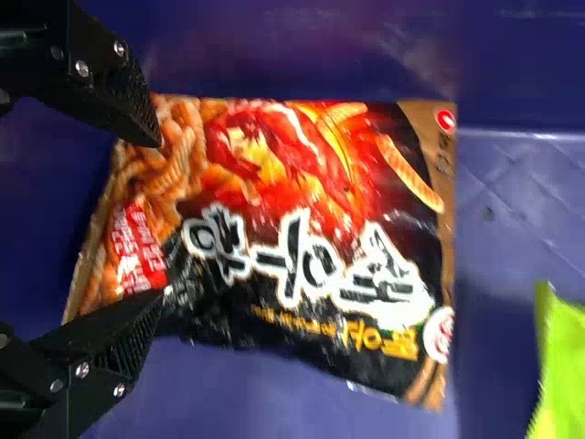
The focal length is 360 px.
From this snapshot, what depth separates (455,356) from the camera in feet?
0.645

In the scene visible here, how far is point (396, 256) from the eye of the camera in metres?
0.178

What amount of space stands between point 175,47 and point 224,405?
0.204 metres

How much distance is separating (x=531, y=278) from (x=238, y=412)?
182 mm

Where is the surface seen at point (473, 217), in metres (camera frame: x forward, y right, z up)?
(0.213, 0.105, 0.000)

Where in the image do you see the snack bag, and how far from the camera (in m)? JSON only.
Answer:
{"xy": [303, 237], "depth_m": 0.181}

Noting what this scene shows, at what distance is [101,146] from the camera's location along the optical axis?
0.719 ft

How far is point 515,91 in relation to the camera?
0.193 metres

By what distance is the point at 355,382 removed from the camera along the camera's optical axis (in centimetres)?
18.0

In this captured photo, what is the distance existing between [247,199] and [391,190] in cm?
7.4

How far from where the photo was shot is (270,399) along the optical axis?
0.203 metres

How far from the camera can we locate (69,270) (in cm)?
20.5

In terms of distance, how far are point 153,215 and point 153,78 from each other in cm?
9.0

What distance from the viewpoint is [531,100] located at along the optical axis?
0.197 m

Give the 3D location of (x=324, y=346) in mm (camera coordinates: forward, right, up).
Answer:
(181, 14, -65)
